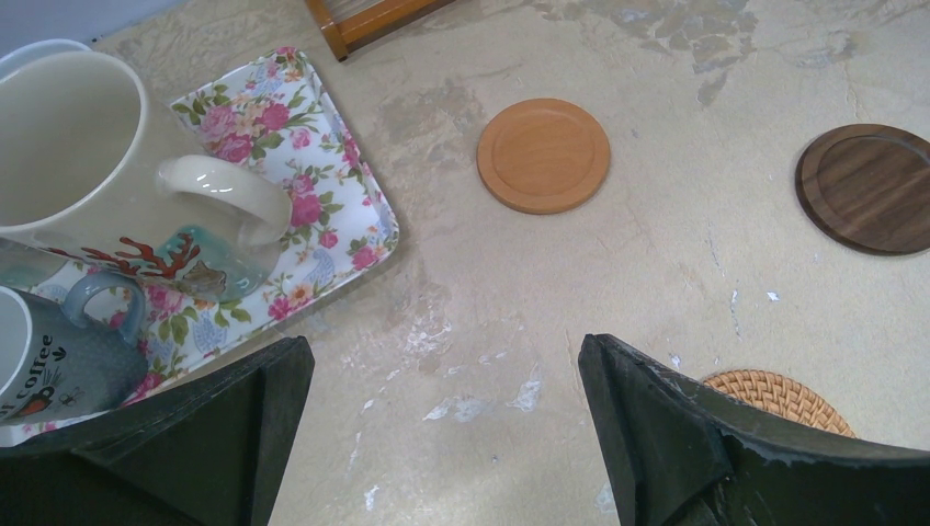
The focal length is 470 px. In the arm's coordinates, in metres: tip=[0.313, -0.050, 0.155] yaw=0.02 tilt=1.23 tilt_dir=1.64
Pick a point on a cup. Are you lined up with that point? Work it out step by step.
Cup: pixel (117, 197)
Going straight down, the gripper lands at: (492, 401)
Offset right in the picture ~ -0.143 m
Offset up in the picture ~ 0.068 m
Picture right, in the arm's axes = (cos(yaw), sin(yaw)) = (cos(0.02), sin(0.02)) = (1.000, 0.020)
Picture up, in the arm's axes = (-sin(yaw), cos(yaw)) = (-0.020, 1.000)
Move = offset right * picture right + offset up * picture up = -0.143 * (1.000, 0.020) + 0.068 * (-0.020, 1.000) = (-0.144, 0.065) m
Target = tip + move = (0.313, -0.050) + (-0.144, 0.065) = (0.169, 0.015) m
Length of the move = sqrt((-0.144)**2 + 0.065**2) = 0.158 m
Lined up (within 0.02 m)? 0.158 >= 0.02, so no
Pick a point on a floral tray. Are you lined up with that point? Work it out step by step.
Floral tray: pixel (262, 117)
Going straight down, the gripper lands at: (492, 401)
Offset right in the picture ~ -0.176 m
Offset up in the picture ~ 0.217 m
Picture right, in the arm's axes = (cos(yaw), sin(yaw)) = (cos(0.02), sin(0.02)) = (1.000, 0.020)
Picture up, in the arm's axes = (-sin(yaw), cos(yaw)) = (-0.020, 1.000)
Move = offset right * picture right + offset up * picture up = -0.176 * (1.000, 0.020) + 0.217 * (-0.020, 1.000) = (-0.180, 0.213) m
Target = tip + move = (0.313, -0.050) + (-0.180, 0.213) = (0.133, 0.163) m
Length of the move = sqrt((-0.180)**2 + 0.213**2) = 0.279 m
Lined up (within 0.02 m)? 0.279 >= 0.02, so no
